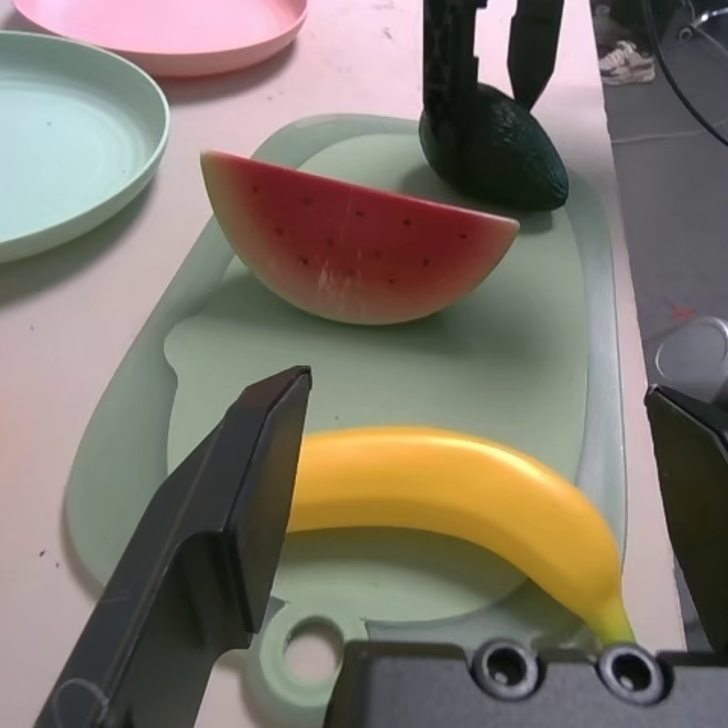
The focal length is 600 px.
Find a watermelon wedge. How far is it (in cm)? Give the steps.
Location: (354, 254)
Edge pixels: (219, 222), (479, 282)
Size in pixels = √((479 - 219)² + (282 - 222)²) = 267 px
Physical size ≈ 11.1 cm
Distance from the camera = focal length · physical size / size in pixels = 600 · 11.1 / 267 = 24.9 cm
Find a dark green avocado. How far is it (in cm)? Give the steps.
Location: (508, 166)
Edge pixels: (446, 181), (545, 131)
Size in pixels = √((545 - 446)² + (181 - 131)²) = 111 px
Physical size ≈ 6.1 cm
Distance from the camera = focal length · physical size / size in pixels = 600 · 6.1 / 111 = 33.0 cm
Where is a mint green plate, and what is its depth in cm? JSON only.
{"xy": [56, 128], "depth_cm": 33.8}
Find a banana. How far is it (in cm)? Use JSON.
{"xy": [470, 489], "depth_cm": 20.0}
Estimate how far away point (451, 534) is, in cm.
20.6
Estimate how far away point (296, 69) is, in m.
0.426
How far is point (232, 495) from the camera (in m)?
0.084
